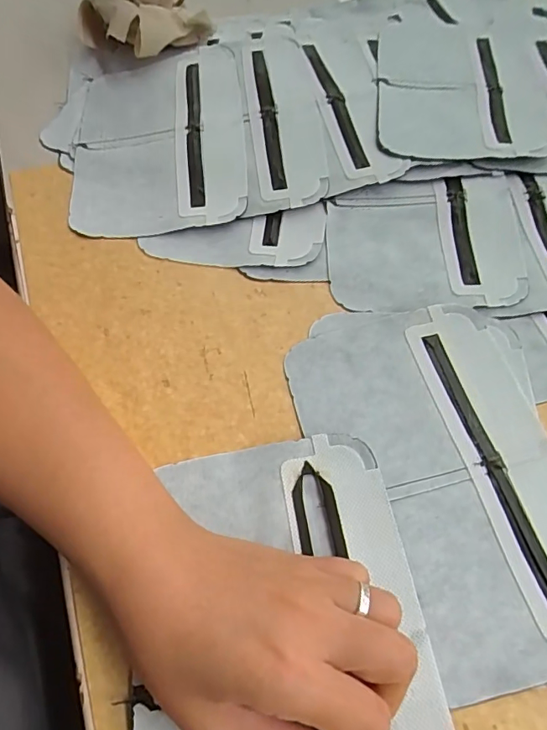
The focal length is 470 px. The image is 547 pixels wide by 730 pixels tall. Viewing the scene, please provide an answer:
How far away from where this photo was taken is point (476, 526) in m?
0.241

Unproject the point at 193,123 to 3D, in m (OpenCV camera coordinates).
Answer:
(-0.061, -0.183, 0.360)

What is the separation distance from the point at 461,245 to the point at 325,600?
0.245 meters

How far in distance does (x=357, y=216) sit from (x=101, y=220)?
183 millimetres

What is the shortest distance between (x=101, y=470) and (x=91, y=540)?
0.030 metres

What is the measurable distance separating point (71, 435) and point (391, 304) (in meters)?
0.203

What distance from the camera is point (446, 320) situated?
29.7 cm

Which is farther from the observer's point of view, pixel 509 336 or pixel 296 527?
pixel 509 336

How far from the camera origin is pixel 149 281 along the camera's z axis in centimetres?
31.7

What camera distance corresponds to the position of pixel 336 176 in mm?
341

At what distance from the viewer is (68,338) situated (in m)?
0.295

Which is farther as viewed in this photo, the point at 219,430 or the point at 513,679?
the point at 219,430

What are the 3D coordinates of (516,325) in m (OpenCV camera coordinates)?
(0.153, -0.025, 0.298)

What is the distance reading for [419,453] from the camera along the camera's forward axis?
25.8cm

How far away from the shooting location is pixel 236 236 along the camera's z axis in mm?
333

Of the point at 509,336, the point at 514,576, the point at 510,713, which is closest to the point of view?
the point at 510,713

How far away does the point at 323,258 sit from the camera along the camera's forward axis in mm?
324

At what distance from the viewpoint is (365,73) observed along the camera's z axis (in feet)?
1.244

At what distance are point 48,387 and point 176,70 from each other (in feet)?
1.000

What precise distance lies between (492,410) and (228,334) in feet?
0.532

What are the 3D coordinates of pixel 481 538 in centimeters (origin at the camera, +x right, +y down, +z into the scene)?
(10.4, 8.7, 23.8)

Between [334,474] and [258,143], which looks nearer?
[334,474]

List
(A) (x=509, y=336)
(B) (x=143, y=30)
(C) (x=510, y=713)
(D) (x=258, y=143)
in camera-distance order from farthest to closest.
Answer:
1. (B) (x=143, y=30)
2. (D) (x=258, y=143)
3. (A) (x=509, y=336)
4. (C) (x=510, y=713)
